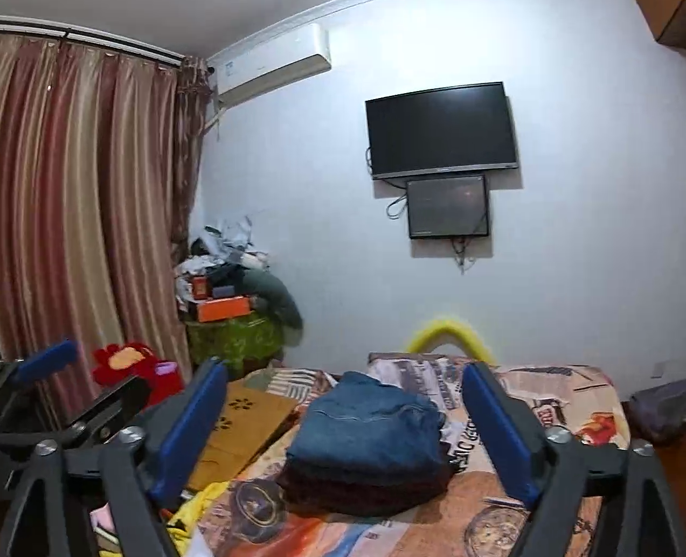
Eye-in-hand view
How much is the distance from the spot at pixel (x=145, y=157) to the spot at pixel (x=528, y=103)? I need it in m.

2.07

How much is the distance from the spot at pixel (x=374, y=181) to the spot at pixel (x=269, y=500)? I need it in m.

1.48

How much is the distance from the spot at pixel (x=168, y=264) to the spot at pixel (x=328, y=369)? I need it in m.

1.12

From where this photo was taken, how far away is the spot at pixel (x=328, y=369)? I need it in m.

1.89

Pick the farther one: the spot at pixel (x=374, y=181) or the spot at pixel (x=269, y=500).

spot at pixel (x=374, y=181)

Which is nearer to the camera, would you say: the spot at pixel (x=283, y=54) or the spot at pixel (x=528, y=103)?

spot at pixel (x=528, y=103)

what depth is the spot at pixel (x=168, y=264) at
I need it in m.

1.74

